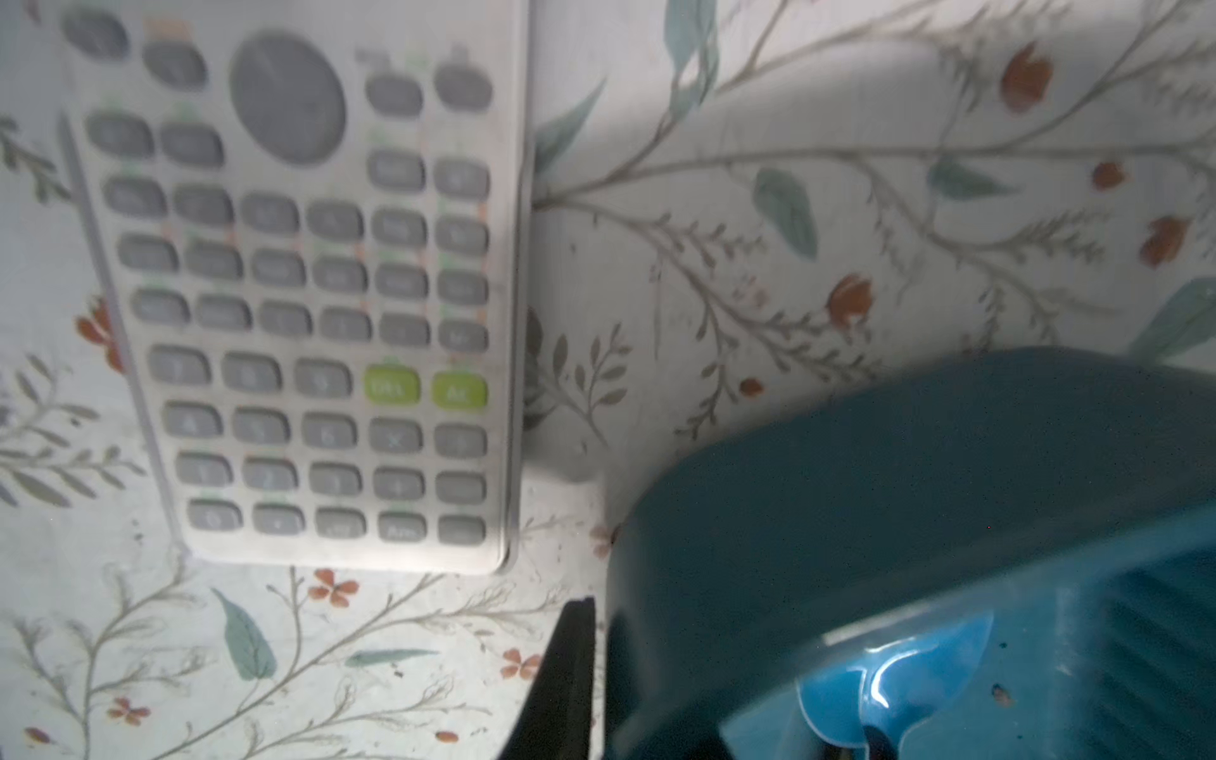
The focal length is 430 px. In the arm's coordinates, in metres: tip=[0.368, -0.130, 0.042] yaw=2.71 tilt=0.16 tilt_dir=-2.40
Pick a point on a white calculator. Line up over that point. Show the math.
White calculator: pixel (297, 144)
Spot straight below the gripper: (606, 610)
Error right in the picture: about -0.053 m
Error up in the picture: about 0.091 m
Picture right, in the arm's axes = (cos(yaw), sin(yaw)) = (cos(2.71), sin(2.71)) = (-0.908, 0.418)
Picture up, in the arm's axes = (-sin(yaw), cos(yaw)) = (-0.418, -0.908)
Move = error right * picture right + error up * picture up = -0.053 * (-0.908, 0.418) + 0.091 * (-0.418, -0.908) = (0.010, -0.105) m
Goal = tip + move = (0.368, -0.130) + (0.010, -0.105) = (0.378, -0.235) m
Distance to move = sqrt(0.010^2 + (-0.105)^2) = 0.105 m
Lined up already (within 0.02 m)? 0.105 >= 0.02, so no
